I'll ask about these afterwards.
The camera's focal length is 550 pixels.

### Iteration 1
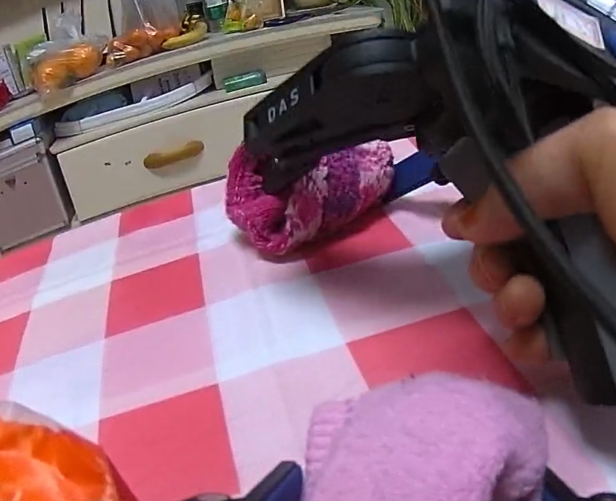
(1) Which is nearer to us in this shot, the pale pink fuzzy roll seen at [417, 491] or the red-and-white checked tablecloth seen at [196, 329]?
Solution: The pale pink fuzzy roll
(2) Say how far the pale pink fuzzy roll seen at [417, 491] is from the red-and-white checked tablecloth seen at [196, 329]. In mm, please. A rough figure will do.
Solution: Approx. 166 mm
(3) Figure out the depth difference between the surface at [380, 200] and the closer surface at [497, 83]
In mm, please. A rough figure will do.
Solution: Approx. 172 mm

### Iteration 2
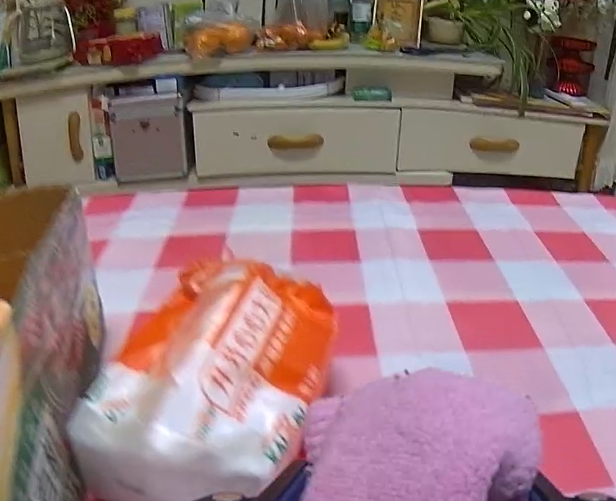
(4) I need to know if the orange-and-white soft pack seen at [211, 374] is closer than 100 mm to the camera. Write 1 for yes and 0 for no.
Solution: 0
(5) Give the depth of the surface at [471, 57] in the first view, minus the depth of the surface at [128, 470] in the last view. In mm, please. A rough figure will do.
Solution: -65 mm
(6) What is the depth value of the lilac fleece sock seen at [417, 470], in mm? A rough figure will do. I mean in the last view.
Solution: Approx. 100 mm
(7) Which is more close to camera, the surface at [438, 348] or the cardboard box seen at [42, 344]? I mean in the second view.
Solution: The cardboard box seen at [42, 344]
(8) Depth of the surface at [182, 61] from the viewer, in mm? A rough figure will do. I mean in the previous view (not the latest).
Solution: Approx. 1161 mm
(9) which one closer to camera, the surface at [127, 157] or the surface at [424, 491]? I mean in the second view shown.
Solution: The surface at [424, 491]
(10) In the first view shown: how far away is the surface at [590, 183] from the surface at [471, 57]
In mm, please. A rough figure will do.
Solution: Approx. 44 mm
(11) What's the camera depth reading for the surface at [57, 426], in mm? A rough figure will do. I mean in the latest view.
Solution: Approx. 203 mm
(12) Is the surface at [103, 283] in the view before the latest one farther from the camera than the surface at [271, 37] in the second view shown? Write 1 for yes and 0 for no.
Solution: 0
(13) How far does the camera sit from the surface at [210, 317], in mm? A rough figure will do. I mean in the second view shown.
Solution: Approx. 237 mm
